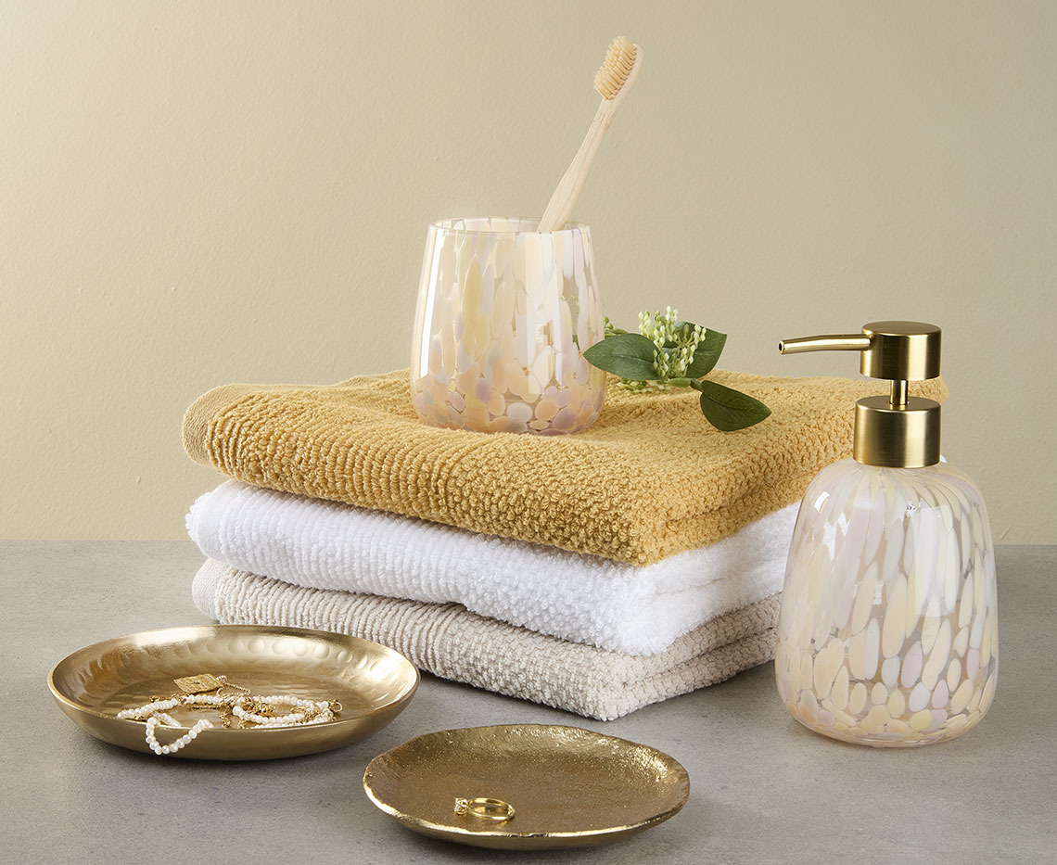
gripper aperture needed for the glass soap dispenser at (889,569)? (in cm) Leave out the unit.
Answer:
8.5
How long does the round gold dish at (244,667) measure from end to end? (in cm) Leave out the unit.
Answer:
16.0
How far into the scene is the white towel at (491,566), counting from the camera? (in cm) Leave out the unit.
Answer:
83.7
